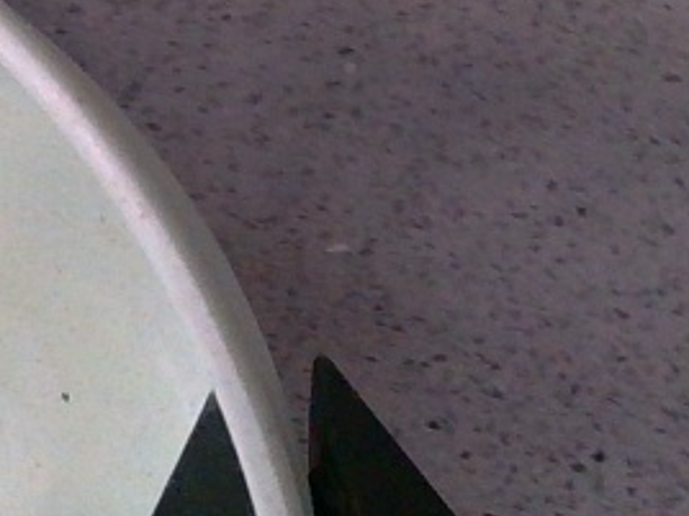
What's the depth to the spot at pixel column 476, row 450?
0.242 metres.

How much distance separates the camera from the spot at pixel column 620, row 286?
0.253 metres.

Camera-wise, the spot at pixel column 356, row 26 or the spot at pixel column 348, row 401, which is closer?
The spot at pixel column 348, row 401.

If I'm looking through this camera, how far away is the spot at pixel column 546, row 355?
0.248 metres.

